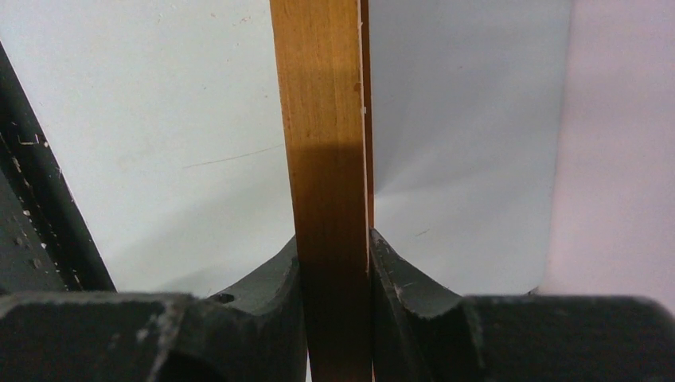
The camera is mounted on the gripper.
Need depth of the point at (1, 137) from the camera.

about 27.5 cm

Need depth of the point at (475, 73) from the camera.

about 48.0 cm

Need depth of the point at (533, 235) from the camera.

about 65.7 cm

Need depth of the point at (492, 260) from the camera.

about 62.0 cm

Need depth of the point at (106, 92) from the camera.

about 29.5 cm

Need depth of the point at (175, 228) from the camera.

about 35.4 cm

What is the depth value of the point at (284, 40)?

about 8.7 cm

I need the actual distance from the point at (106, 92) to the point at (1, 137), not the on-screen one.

about 8.4 cm

